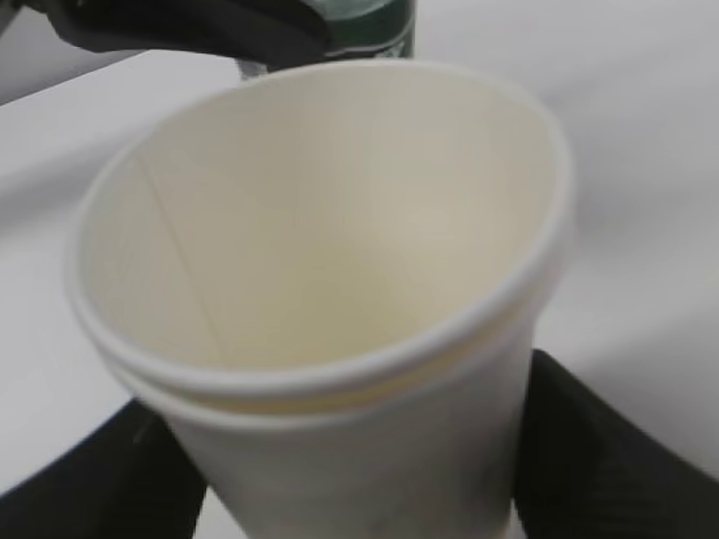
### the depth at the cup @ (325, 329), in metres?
0.151 metres

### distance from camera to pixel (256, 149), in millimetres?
125 millimetres

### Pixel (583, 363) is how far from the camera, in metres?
0.199 metres

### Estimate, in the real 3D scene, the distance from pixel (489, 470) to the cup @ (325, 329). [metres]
0.060 metres

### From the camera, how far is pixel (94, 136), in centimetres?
50.6 centimetres

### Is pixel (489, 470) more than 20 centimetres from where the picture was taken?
no

